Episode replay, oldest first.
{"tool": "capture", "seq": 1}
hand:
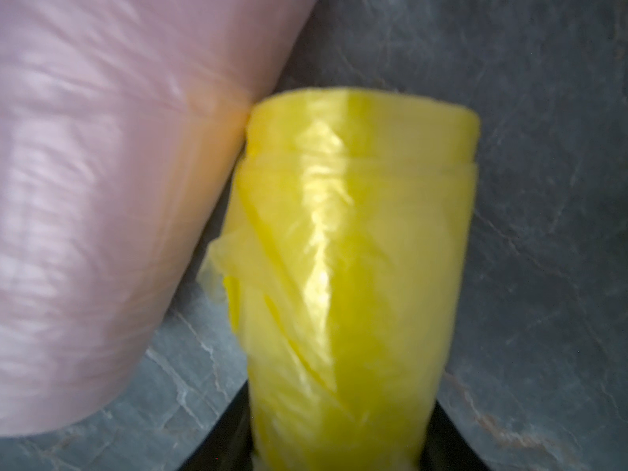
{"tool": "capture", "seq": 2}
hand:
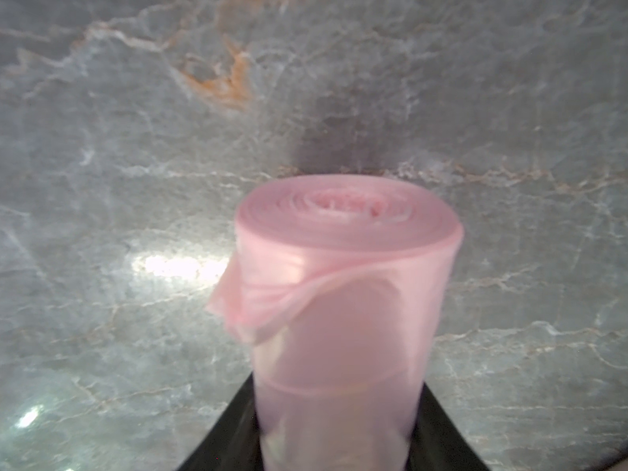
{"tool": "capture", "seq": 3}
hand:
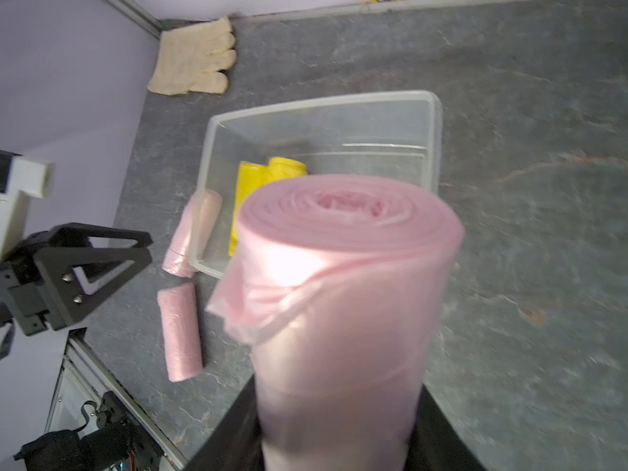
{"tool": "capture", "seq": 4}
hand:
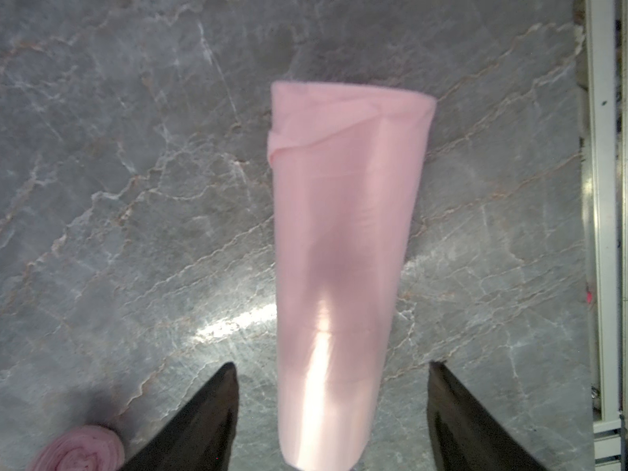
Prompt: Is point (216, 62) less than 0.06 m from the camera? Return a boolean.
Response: False

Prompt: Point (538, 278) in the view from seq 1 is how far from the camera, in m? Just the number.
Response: 0.088

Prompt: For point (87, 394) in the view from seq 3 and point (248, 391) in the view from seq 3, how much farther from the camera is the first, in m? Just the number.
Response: 0.544

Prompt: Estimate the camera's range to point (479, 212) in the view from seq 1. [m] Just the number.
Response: 0.084

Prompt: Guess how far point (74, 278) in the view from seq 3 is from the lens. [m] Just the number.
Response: 0.244

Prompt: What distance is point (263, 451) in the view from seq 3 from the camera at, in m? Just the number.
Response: 0.073

